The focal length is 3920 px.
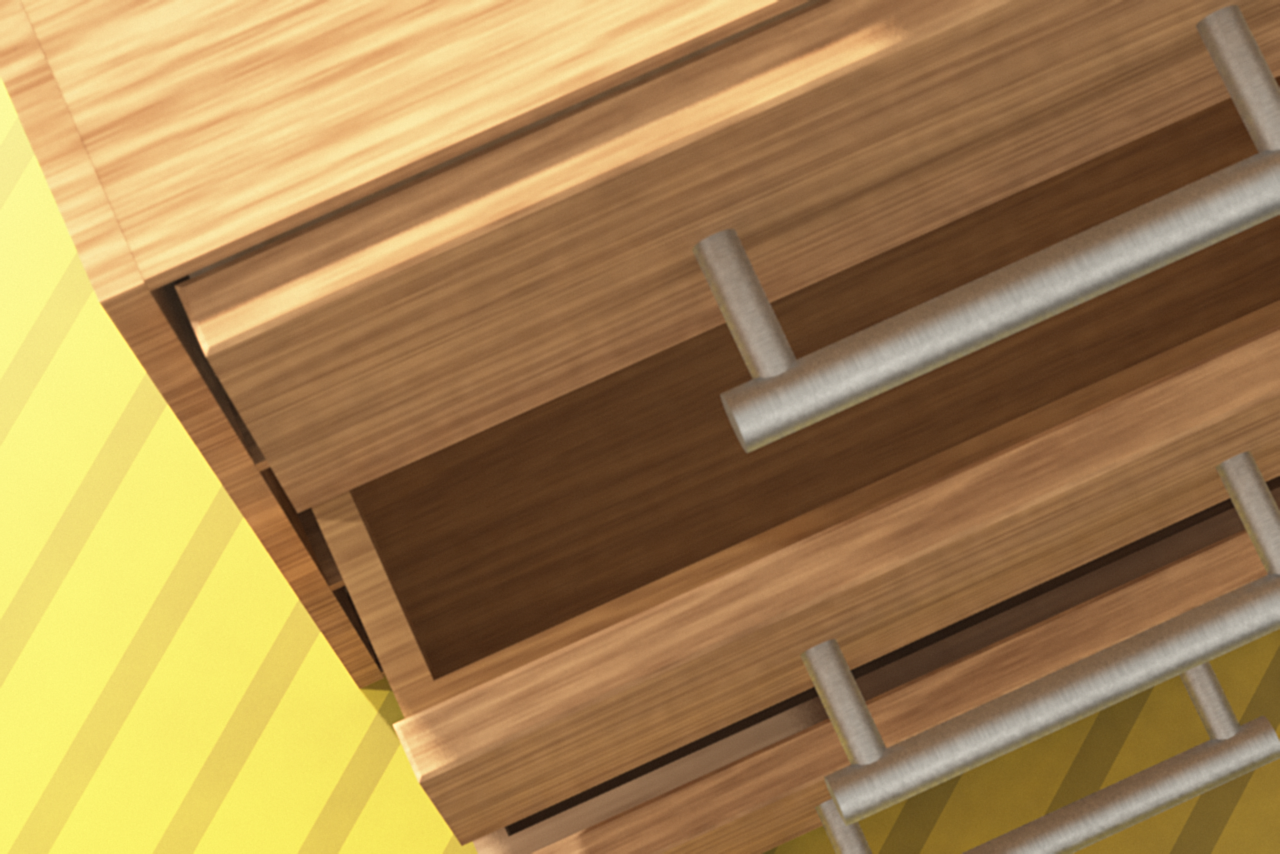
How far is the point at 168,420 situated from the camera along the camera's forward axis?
1.04 meters

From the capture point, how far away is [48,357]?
1.05m

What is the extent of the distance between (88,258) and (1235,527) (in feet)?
1.32

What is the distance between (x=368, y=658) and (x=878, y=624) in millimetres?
218

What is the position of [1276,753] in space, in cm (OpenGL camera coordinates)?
(15.3, -7.9, -94.1)

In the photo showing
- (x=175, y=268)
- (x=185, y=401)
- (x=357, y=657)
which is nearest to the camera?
(x=175, y=268)

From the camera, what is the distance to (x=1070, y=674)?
0.79 m

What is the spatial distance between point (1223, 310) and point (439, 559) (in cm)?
18.5

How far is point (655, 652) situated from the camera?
727 mm

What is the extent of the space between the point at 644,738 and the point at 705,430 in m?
0.09

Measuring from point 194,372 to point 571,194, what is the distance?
0.277 ft

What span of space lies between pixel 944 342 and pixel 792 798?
258 mm

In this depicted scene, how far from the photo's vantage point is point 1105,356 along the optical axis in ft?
2.88

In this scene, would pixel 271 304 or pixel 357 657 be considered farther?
pixel 357 657

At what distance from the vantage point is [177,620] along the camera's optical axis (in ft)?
3.39

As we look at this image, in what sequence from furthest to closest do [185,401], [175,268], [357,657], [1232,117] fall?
[357,657] → [1232,117] → [185,401] → [175,268]

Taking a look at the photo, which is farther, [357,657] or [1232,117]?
[357,657]

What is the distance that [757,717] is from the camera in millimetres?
1017

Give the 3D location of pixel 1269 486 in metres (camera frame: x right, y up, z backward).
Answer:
(0.165, -0.016, -1.027)

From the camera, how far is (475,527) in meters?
0.87

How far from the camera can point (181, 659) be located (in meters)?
1.03

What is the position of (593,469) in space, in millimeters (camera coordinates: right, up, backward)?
(-10, -10, -876)

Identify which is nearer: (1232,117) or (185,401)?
(185,401)
